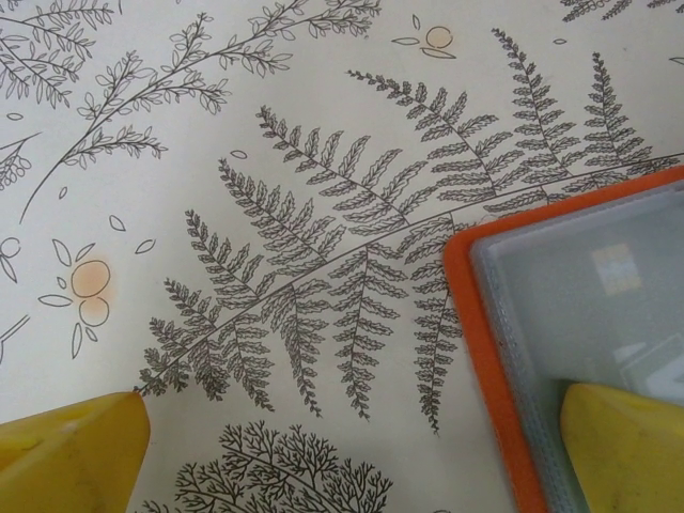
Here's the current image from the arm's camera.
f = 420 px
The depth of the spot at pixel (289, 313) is eleven centimetres.
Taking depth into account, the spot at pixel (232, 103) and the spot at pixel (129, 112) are three centimetres apart.
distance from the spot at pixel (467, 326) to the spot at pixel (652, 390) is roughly four centimetres
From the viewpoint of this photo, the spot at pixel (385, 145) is twelve centimetres away.
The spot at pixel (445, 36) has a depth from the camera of twelve centimetres.
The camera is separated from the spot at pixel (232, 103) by thirteen centimetres.
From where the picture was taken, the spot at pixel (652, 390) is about ten centimetres away.
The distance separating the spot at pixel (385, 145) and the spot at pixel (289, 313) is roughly five centimetres.
